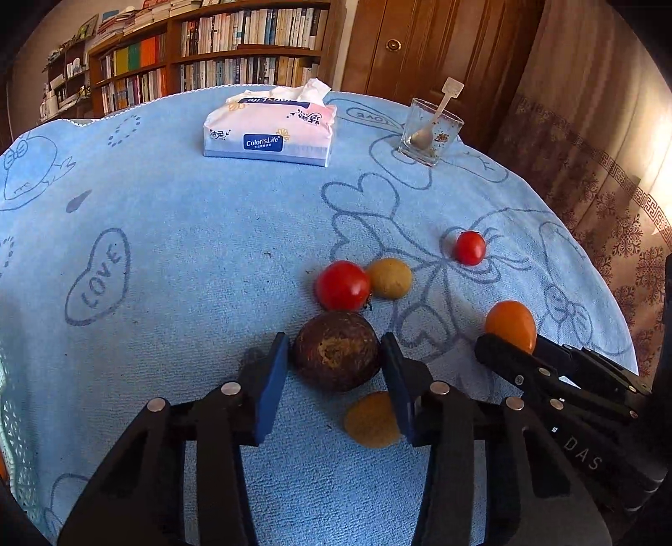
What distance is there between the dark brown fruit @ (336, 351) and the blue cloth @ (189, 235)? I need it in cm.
~12.6 centimetres.

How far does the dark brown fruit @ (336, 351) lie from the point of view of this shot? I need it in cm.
~11.0 centimetres.

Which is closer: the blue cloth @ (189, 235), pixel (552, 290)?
The blue cloth @ (189, 235).

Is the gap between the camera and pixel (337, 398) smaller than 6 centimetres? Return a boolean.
False

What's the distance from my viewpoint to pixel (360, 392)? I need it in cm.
~11.8 centimetres.

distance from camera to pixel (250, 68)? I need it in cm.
~86.4 centimetres.

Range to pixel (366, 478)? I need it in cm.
~9.1 centimetres.

